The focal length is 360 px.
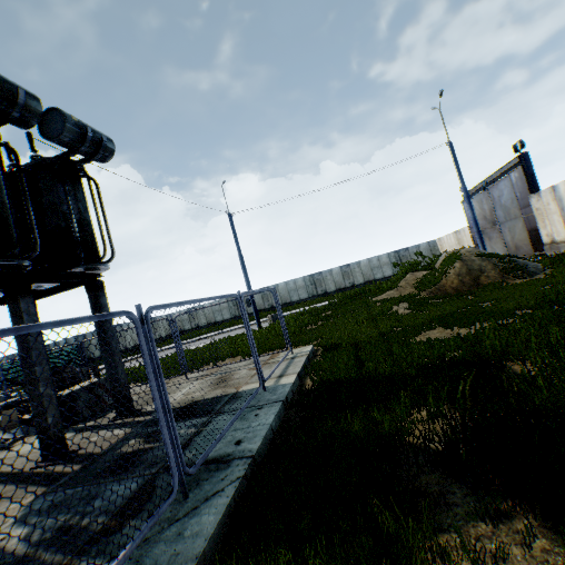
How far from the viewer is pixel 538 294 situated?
33.6 feet

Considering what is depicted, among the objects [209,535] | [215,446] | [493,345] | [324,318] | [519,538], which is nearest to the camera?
[519,538]

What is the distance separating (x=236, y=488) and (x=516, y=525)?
2574 mm

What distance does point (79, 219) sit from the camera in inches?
345

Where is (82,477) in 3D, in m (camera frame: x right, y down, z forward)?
(-3.06, 2.99, 5.42)

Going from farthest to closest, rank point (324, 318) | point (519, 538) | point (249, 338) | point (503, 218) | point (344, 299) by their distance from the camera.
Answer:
point (503, 218), point (344, 299), point (324, 318), point (249, 338), point (519, 538)

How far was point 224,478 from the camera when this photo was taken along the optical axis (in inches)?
165

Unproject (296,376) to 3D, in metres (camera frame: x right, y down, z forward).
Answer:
(0.31, 2.16, 8.23)

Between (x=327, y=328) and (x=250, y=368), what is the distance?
12.7 ft

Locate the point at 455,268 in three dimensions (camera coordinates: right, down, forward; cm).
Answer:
(761, -61, 1590)

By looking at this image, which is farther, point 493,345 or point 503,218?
point 503,218

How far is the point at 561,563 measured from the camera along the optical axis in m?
2.30

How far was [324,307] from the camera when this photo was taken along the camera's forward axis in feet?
62.3

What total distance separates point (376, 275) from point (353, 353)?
37.7m

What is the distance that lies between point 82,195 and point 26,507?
7.03 metres

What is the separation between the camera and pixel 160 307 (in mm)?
4449

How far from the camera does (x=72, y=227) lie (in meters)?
8.31

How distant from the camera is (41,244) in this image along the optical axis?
339 inches

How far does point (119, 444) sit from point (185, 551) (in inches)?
167

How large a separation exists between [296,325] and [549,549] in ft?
42.6

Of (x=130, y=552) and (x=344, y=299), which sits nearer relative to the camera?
(x=130, y=552)

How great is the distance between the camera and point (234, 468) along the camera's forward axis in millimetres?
4380

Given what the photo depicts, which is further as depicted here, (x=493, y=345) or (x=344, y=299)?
(x=344, y=299)
